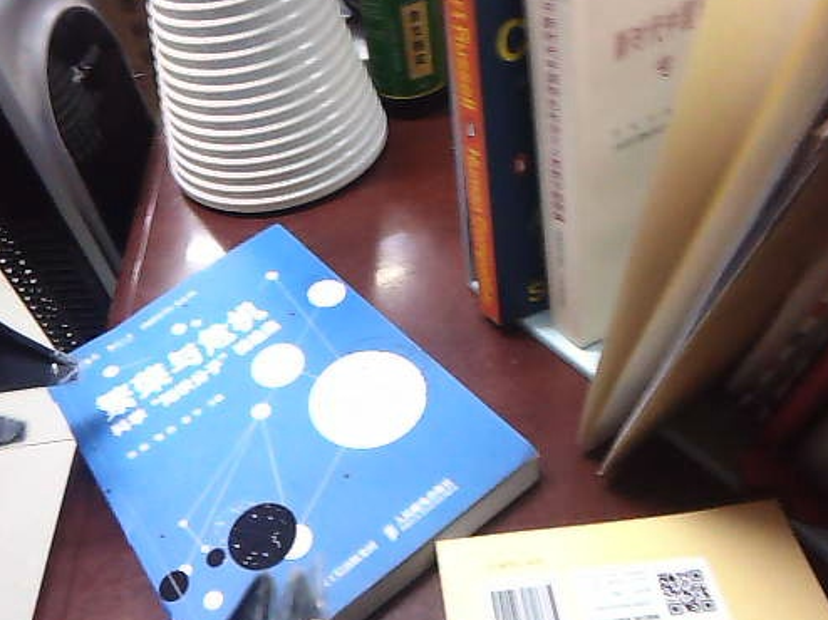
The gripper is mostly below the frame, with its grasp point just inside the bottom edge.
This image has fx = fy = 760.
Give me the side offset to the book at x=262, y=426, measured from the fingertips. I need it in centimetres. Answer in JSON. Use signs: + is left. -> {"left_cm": 3.9}
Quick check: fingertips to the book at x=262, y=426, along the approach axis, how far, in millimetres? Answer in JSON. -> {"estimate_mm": 237}
